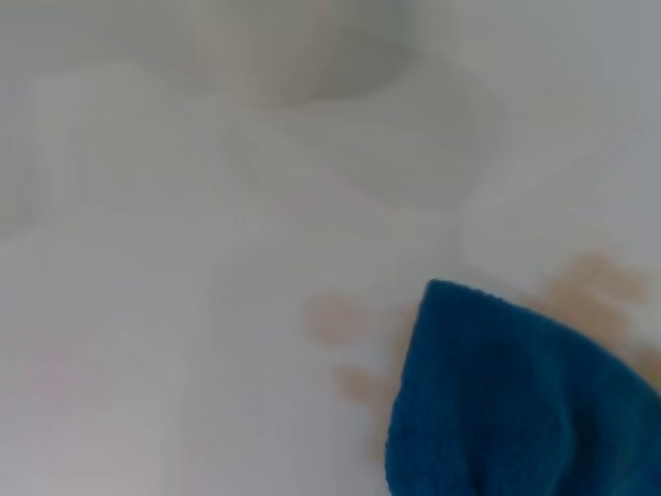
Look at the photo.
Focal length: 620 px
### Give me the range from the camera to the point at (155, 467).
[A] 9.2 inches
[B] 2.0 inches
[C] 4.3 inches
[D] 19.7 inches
A

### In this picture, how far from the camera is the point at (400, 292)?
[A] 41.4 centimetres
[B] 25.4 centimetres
B

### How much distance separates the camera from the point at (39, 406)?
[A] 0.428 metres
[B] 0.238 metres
B

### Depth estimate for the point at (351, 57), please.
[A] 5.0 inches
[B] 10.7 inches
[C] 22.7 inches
B

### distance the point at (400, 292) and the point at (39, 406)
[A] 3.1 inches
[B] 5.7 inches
B

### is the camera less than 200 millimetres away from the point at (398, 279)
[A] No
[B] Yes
A

